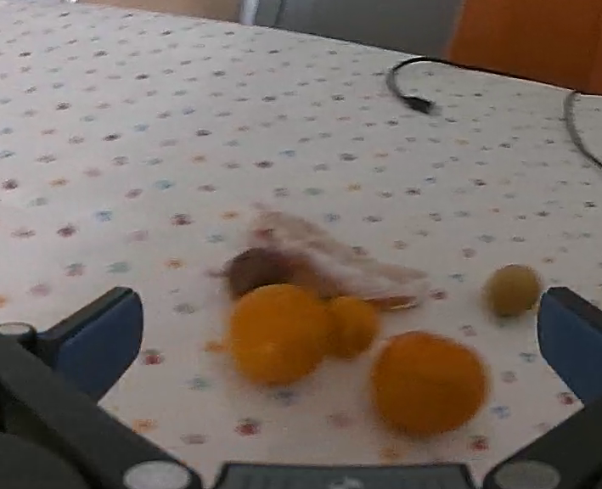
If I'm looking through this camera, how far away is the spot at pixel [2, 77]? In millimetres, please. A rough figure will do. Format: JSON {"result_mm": 370}
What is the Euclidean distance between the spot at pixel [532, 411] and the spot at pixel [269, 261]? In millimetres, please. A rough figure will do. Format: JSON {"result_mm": 129}
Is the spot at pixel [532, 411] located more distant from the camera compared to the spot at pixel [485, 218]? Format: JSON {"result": false}
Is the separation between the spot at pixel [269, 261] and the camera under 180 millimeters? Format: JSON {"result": false}
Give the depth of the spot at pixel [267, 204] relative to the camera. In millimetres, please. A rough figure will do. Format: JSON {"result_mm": 331}
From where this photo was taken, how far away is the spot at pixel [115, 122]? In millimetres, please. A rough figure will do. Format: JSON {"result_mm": 360}
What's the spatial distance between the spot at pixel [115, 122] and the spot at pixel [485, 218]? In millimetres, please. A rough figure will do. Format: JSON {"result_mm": 227}
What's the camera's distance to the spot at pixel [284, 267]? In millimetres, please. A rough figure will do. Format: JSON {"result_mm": 271}
